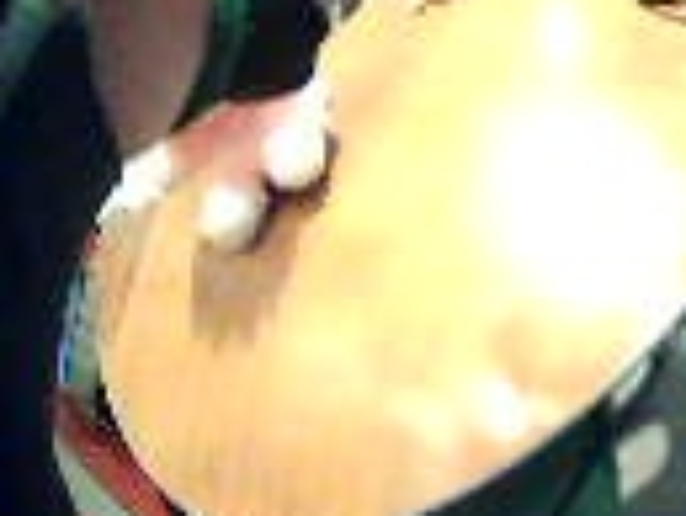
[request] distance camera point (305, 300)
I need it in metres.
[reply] Its depth is about 0.277 metres.
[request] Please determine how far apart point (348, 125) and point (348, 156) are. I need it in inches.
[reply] Straight line: 1.1 inches.
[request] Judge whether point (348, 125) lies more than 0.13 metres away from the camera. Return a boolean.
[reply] True
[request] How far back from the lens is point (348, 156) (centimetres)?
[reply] That's 30.4 centimetres.
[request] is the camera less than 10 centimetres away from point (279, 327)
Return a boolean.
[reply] False
